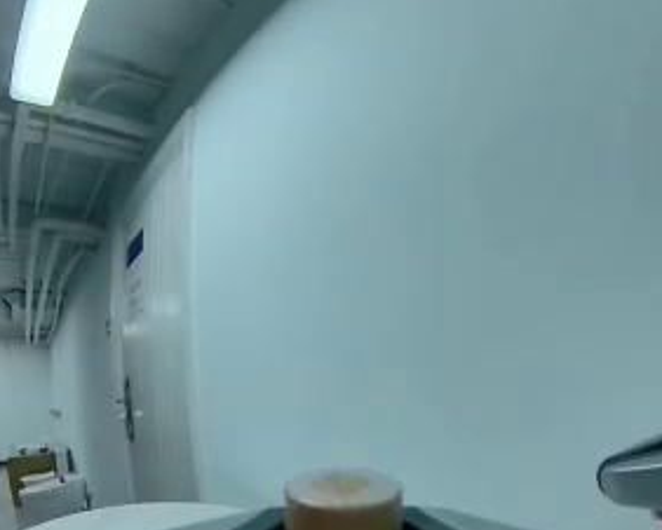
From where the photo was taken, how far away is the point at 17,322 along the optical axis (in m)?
3.12

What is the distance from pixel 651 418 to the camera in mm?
291

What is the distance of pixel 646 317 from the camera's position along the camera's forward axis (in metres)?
0.32

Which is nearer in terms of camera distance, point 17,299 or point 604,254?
point 604,254

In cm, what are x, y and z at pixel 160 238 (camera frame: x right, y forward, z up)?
(-67.7, 135.9, 12.3)

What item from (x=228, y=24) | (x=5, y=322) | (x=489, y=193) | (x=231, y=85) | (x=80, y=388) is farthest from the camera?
(x=5, y=322)

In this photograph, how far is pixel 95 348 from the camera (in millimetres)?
2141

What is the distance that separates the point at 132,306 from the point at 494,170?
163.0cm

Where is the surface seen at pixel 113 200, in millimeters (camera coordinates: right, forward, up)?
(-1367, 2085, 448)

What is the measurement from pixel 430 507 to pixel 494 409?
19.1 cm

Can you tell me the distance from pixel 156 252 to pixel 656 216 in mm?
1511

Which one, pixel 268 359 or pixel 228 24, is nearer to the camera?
pixel 268 359

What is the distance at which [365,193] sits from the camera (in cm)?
64.6

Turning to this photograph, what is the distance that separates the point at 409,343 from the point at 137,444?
156.6 cm

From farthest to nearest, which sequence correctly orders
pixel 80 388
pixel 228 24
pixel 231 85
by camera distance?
pixel 80 388 → pixel 228 24 → pixel 231 85

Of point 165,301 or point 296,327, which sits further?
point 165,301

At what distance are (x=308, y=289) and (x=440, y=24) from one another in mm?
554

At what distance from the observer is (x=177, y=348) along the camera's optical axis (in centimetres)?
111.9

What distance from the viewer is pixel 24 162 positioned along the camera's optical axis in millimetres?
1658

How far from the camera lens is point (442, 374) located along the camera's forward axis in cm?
48.7

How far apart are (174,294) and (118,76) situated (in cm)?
112.7

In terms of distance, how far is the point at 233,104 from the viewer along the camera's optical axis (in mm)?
1066

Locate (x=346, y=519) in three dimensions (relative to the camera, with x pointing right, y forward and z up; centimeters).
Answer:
(0.4, 6.9, -5.9)
